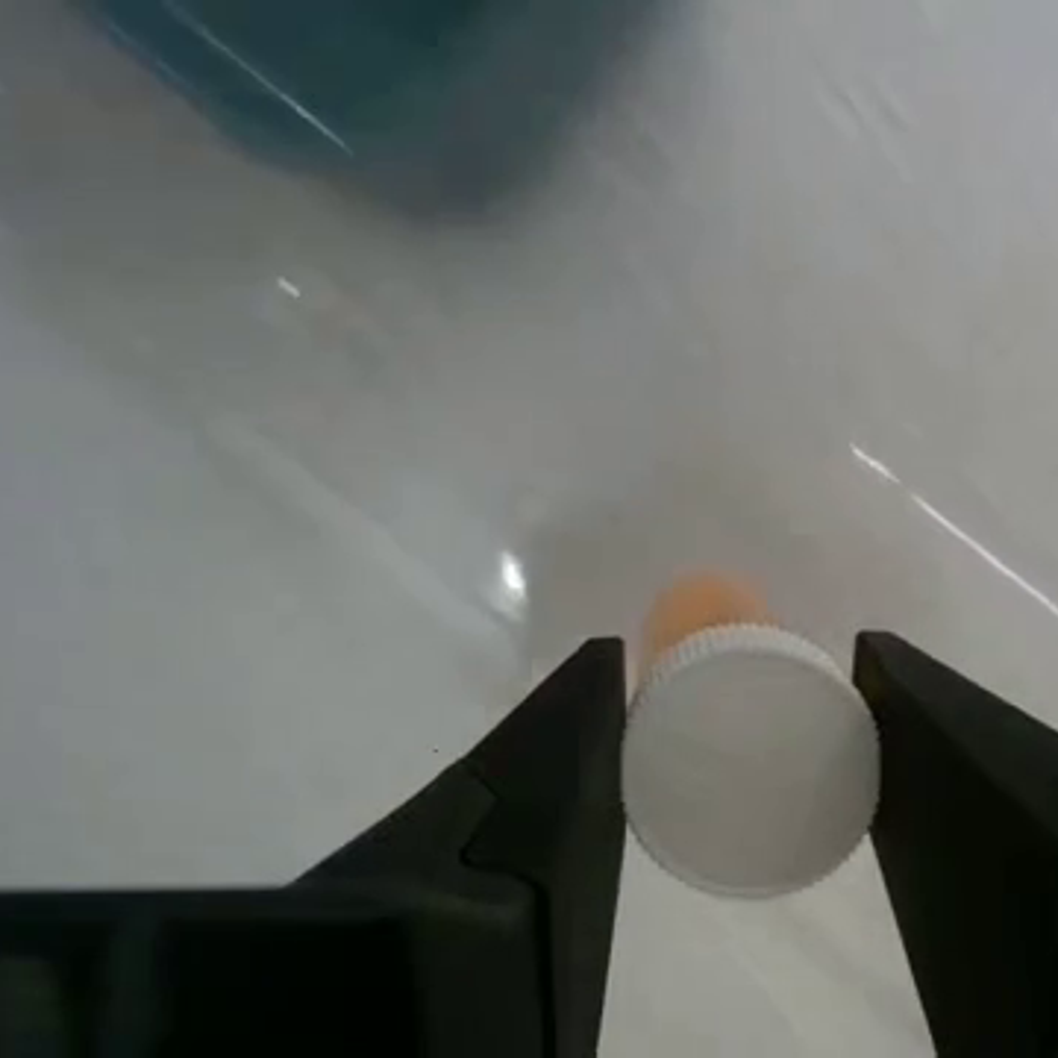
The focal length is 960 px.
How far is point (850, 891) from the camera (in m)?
0.234
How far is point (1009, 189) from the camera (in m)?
0.230
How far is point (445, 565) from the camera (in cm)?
24.0
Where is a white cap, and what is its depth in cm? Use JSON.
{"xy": [747, 750], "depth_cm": 9.0}
